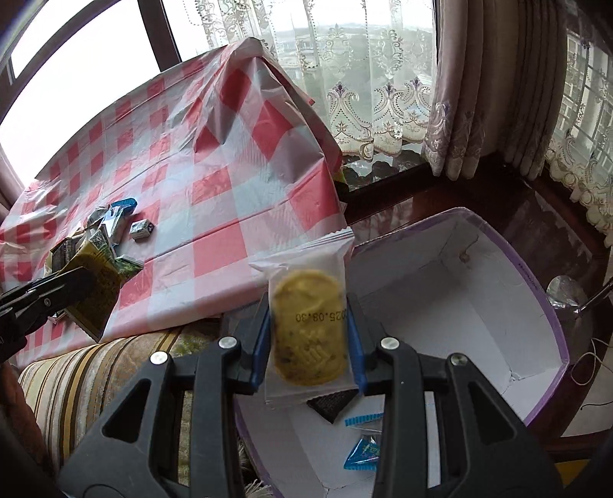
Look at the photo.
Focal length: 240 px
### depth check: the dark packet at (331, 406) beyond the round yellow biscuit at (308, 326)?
Yes.

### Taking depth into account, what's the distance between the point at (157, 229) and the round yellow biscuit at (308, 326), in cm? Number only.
25.2

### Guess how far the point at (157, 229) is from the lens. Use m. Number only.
0.254

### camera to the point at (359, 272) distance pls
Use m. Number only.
0.260

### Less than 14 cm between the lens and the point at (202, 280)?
No.

